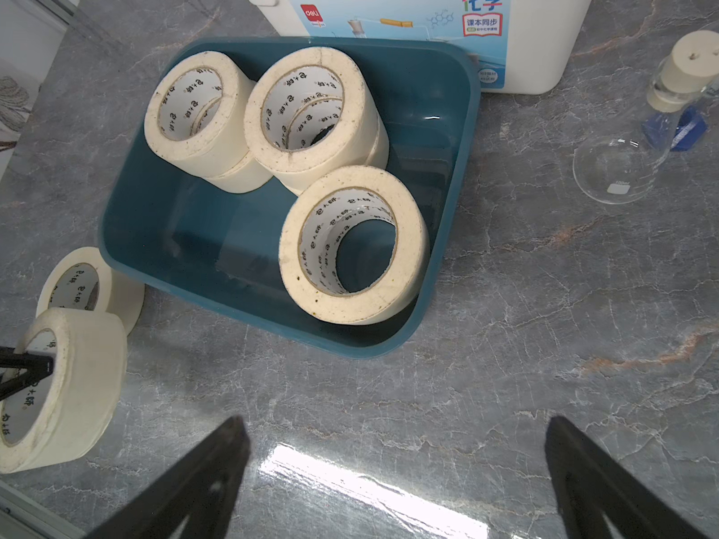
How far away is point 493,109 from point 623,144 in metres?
0.116

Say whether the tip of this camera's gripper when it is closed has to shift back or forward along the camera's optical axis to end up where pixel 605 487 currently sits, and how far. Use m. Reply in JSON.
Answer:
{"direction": "back", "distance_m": 0.028}

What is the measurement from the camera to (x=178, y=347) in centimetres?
37.1

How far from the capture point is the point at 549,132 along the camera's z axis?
260 millimetres

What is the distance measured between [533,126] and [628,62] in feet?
0.320

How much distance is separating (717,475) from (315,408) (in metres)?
0.300

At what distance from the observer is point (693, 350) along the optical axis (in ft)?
0.638

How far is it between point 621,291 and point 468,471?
179 millimetres

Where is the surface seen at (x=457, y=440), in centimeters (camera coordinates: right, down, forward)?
(8.1, 13.0, 24.2)

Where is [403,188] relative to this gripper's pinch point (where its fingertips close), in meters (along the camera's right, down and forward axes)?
(0.022, -0.104, 0.126)

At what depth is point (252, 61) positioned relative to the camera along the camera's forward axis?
1.092 ft

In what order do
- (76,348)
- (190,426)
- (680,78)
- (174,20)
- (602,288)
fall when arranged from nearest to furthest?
1. (680,78)
2. (602,288)
3. (76,348)
4. (190,426)
5. (174,20)

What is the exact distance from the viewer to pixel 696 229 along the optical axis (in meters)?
0.206

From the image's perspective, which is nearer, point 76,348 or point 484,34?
point 484,34

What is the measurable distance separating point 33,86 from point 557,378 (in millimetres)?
961

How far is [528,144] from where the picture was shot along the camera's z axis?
265 millimetres

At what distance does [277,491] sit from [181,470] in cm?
26.2

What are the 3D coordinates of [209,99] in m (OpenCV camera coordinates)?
(-0.164, -0.177, 0.355)

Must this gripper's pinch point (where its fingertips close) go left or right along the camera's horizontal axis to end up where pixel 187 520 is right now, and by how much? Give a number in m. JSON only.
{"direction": "left", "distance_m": 0.054}

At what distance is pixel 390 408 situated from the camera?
268mm

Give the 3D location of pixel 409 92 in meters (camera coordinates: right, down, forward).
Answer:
(0.050, -0.161, 0.288)

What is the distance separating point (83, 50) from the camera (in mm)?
598

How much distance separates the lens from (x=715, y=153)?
8.23 inches

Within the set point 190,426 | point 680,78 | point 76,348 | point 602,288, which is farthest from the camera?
point 190,426

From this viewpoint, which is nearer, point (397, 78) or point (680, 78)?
point (680, 78)

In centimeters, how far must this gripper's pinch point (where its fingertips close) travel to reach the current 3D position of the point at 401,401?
18.2

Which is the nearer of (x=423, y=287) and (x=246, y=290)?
(x=423, y=287)
